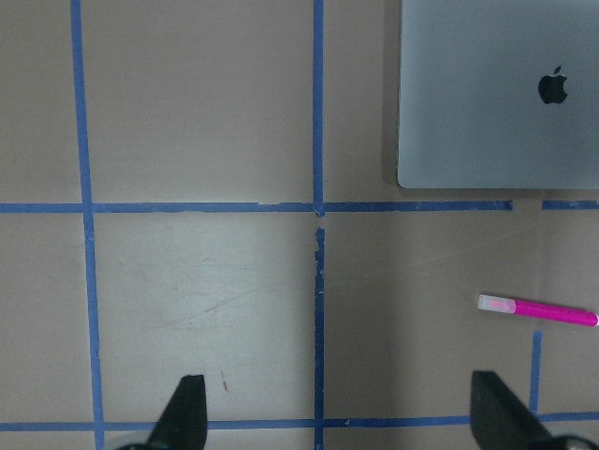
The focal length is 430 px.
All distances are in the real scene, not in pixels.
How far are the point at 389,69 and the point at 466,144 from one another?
0.360 ft

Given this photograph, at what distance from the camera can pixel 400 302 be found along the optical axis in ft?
1.542

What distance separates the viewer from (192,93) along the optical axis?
0.439 m

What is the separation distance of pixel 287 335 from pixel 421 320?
147 mm

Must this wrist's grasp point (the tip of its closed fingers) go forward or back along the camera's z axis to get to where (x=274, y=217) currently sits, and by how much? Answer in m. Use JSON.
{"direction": "forward", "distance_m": 0.295}

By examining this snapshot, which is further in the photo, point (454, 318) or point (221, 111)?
point (454, 318)

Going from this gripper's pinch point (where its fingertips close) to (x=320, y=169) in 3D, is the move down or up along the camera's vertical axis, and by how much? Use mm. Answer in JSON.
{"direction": "up", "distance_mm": 117}

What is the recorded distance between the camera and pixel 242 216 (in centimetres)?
45.4

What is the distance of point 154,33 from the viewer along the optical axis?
1.415 feet

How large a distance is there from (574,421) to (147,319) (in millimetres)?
491

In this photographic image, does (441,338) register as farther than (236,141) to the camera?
Yes

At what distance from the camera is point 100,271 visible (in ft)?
1.499

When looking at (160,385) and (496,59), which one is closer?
(496,59)

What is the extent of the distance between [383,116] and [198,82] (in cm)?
19.1

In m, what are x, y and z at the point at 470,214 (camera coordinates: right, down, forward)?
(0.179, -0.013, 0.461)

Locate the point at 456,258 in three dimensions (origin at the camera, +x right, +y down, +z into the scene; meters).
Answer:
(0.166, 0.034, 0.466)

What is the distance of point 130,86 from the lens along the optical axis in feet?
1.432

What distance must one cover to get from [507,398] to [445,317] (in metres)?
0.366

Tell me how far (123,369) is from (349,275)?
0.871 feet

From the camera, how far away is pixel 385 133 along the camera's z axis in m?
0.449

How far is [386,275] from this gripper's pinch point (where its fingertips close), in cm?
31.6

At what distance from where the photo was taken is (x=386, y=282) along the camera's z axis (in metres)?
0.467

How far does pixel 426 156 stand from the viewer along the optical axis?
44.4 centimetres

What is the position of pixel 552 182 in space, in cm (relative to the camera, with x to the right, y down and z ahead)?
(26.2, -4.6, 45.3)

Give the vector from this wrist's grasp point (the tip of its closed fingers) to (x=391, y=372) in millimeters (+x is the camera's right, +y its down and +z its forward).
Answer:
(86, 103, 318)
